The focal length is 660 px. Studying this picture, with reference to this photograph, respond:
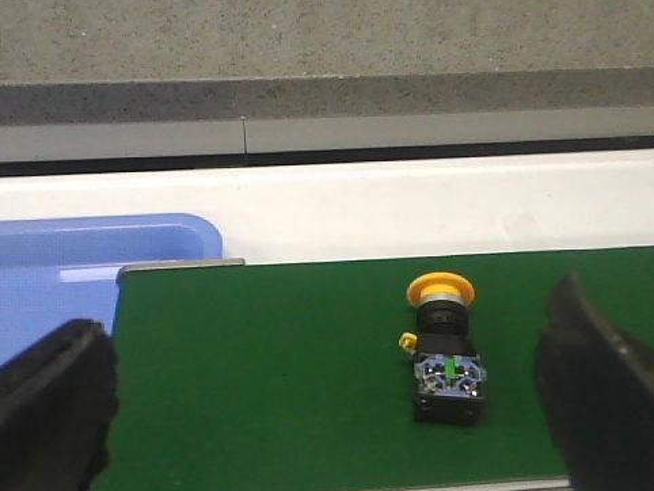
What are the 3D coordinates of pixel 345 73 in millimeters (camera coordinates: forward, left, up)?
(533, -15, 140)

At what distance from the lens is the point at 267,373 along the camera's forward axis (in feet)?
1.24

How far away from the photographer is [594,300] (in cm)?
41.7

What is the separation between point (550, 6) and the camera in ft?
2.03

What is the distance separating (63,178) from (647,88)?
20.05 inches

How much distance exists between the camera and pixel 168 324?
0.40 metres

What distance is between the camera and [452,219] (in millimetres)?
559

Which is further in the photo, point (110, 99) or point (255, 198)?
point (255, 198)

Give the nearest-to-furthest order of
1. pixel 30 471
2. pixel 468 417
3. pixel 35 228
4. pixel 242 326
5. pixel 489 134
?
pixel 30 471, pixel 468 417, pixel 242 326, pixel 35 228, pixel 489 134

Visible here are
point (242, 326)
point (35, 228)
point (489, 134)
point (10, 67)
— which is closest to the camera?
point (242, 326)

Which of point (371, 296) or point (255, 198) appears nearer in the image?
point (371, 296)

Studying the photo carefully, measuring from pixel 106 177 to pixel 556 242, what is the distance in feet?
1.26

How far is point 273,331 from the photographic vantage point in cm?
39.6

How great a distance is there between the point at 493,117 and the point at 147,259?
0.32 m

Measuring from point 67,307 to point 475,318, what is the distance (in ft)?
0.93

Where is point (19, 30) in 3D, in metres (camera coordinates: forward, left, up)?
(0.558, 0.261, 0.182)

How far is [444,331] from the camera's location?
37.4cm

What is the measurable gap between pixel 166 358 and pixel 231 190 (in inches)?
8.81

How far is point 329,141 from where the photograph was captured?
587 mm

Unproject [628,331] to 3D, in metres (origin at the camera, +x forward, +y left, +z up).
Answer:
(0.403, -0.179, -0.051)

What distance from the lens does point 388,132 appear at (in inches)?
23.00

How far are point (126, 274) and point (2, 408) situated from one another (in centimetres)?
35.0

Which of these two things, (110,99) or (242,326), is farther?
(110,99)
